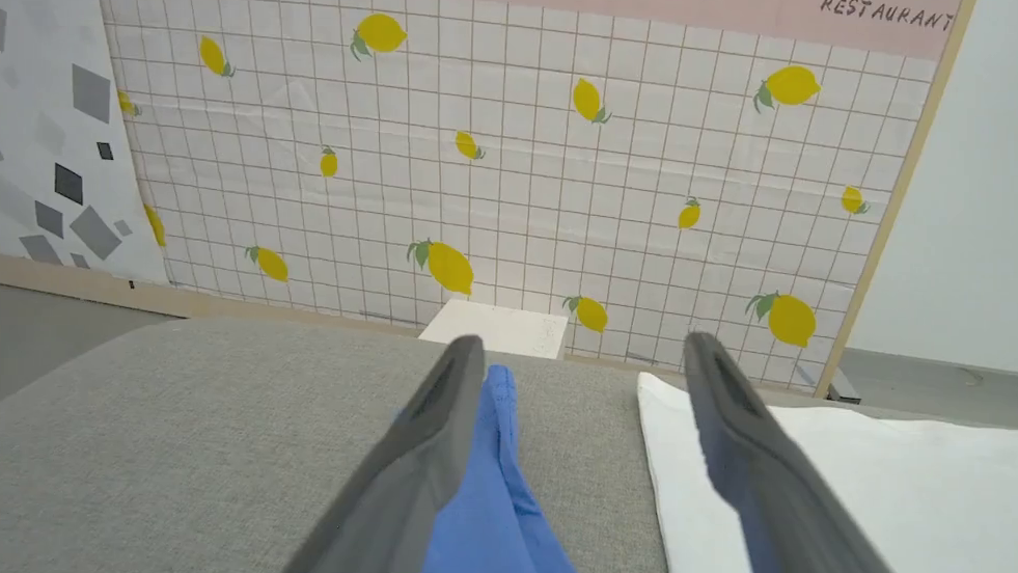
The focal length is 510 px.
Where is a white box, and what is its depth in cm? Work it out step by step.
Pixel: (498, 328)
Endpoints: (434, 317), (562, 337)
Apparent size = √((562 - 434)² + (337 - 317)²) = 130 px
True size ≈ 22.4 cm
Depth = focal length · true size / apparent size = 510 · 22.4 / 130 = 87.9 cm
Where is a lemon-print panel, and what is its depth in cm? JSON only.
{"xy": [524, 166], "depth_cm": 80.7}
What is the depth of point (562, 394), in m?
0.346
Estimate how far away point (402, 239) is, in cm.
89.4
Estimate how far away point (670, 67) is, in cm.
71.8
